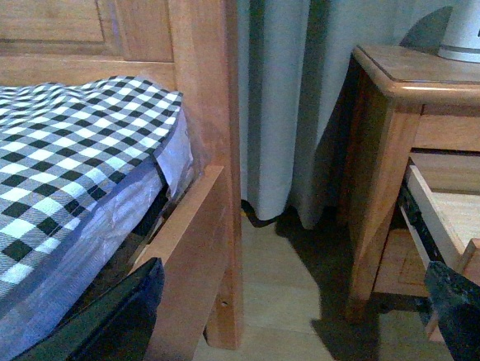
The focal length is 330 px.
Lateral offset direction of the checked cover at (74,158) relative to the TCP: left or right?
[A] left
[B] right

[A]

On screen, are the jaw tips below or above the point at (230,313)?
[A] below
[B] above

[B]

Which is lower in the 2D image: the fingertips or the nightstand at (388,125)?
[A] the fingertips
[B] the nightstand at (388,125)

[A]

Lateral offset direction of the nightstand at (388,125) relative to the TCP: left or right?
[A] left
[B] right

[B]

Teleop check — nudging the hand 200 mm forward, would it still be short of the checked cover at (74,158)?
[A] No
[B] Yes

[A]

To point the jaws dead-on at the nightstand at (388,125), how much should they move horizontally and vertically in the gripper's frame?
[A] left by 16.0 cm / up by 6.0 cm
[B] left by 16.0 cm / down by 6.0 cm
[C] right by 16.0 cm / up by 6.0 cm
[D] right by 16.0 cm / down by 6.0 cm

[D]

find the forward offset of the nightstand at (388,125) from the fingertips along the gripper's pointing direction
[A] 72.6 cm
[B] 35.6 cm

[B]

